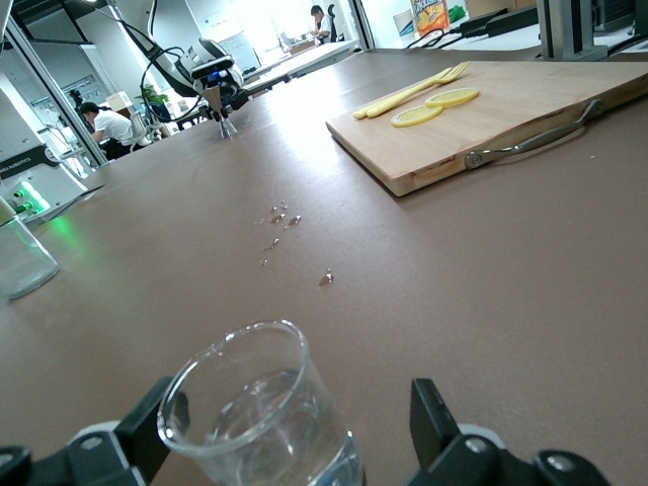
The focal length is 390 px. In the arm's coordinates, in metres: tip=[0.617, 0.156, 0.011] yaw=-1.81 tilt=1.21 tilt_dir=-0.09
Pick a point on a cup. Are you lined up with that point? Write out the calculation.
Cup: at (258, 410)
Where the gripper would land if lowered vertically: (300, 387)
Gap right in the image: about -0.014 m
Gap up in the image: about -0.013 m
Image right, in the arm's axes = (cos(yaw), sin(yaw)) = (cos(-1.81), sin(-1.81)) = (-0.237, -0.972)
Image up, in the arm's axes = (-sin(yaw), cos(yaw)) = (0.972, -0.237)
Move = gap right * image right + gap up * image up = -0.014 * (-0.237, -0.972) + (-0.013) * (0.972, -0.237) = (-0.009, 0.017) m
Target = tip + move = (0.617, 0.156) + (-0.009, 0.017) = (0.608, 0.173) m
Distance to move = sqrt((-0.009)^2 + 0.017^2) = 0.019 m
Lined up (within 0.02 m)? 0.019 < 0.02, so yes
